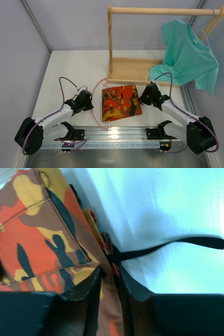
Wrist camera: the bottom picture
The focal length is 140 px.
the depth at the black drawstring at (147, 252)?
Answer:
about 15.0 cm
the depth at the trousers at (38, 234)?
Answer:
about 14.4 cm
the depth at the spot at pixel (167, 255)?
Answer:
about 15.3 cm
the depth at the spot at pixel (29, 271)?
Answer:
about 18.0 cm
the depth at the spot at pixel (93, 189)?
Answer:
about 16.2 cm
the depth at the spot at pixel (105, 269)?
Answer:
about 14.1 cm
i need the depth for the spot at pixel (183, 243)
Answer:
about 14.2 cm
